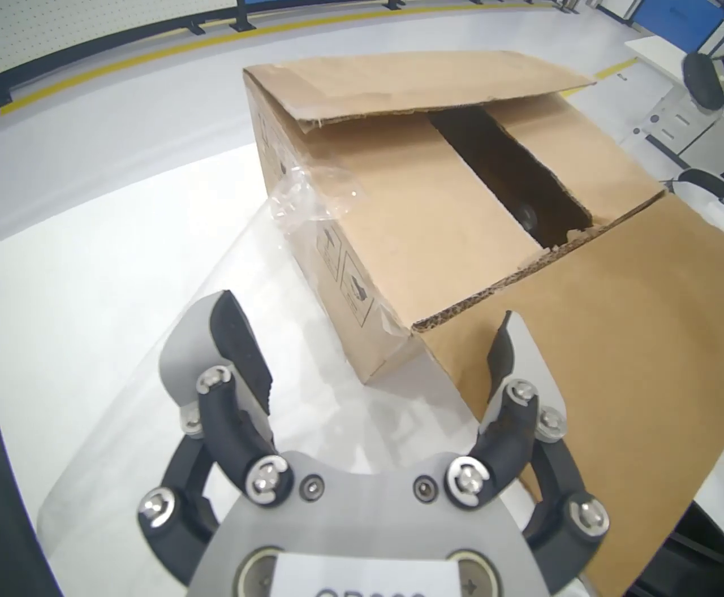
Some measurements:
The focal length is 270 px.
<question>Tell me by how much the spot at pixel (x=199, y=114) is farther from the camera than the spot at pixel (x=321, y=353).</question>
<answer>Roughly 986 mm</answer>
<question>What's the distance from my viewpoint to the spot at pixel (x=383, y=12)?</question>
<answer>Roughly 2147 mm</answer>
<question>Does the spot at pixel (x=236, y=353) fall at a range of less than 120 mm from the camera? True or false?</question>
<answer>True</answer>
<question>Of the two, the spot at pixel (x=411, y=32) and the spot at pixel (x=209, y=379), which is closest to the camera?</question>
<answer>The spot at pixel (x=209, y=379)</answer>
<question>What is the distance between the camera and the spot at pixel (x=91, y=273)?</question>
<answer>Roughly 271 mm</answer>
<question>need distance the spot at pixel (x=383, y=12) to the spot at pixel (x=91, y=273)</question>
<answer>Roughly 3089 mm</answer>
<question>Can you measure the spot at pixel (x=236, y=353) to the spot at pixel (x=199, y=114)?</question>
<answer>Roughly 1684 mm</answer>
